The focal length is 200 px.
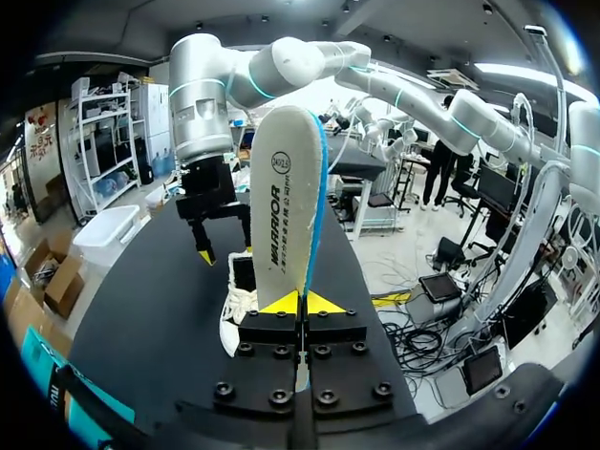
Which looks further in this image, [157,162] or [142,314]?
[157,162]

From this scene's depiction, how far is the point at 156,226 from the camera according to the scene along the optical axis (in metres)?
0.571

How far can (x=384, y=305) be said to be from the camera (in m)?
1.179

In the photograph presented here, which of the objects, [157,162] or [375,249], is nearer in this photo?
[375,249]

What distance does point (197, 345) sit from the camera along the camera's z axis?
0.277m

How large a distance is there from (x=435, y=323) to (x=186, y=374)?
4.095ft

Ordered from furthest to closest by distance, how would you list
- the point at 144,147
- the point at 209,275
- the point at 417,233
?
the point at 144,147 > the point at 417,233 > the point at 209,275

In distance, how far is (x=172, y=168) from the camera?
3.218 metres

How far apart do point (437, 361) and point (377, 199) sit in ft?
5.013

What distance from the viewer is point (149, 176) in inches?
112.22

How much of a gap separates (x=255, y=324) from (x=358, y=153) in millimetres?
1870

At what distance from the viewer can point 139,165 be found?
8.841ft

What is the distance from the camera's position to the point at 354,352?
65mm

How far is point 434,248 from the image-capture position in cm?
181.2

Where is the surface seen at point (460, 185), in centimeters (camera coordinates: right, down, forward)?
(268.8, -63.8, 254.0)

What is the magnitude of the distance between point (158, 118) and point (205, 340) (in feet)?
14.009

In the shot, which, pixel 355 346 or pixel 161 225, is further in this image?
pixel 161 225

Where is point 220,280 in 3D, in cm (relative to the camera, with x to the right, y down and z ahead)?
(-17.9, 12.5, 41.7)

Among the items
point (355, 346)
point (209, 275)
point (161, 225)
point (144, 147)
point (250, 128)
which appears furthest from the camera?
point (250, 128)

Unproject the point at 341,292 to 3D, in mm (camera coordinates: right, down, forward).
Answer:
(89, 146, 411)

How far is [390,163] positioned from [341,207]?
73.6cm

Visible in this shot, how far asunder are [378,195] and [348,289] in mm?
1713

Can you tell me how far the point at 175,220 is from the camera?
2.007 ft
